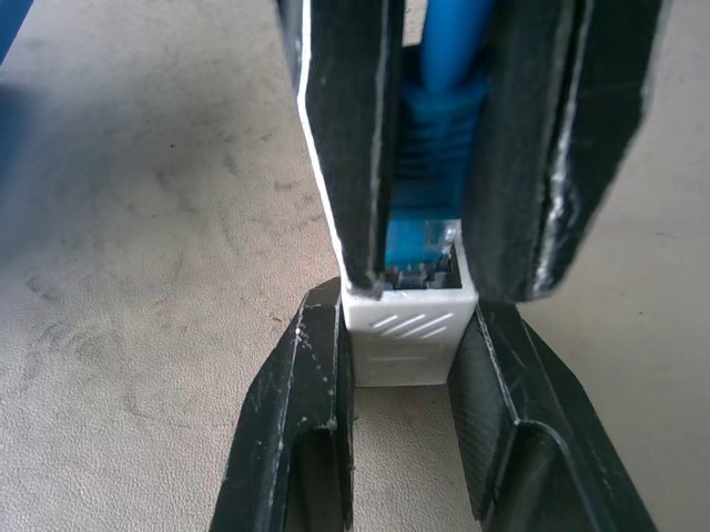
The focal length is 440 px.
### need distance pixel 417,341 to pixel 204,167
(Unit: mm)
77 mm

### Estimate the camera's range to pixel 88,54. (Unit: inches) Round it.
6 in

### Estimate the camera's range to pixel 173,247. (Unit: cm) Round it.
11 cm

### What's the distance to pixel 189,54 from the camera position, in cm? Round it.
14 cm

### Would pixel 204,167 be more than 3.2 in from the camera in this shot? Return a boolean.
True

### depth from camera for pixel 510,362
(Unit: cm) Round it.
7 cm

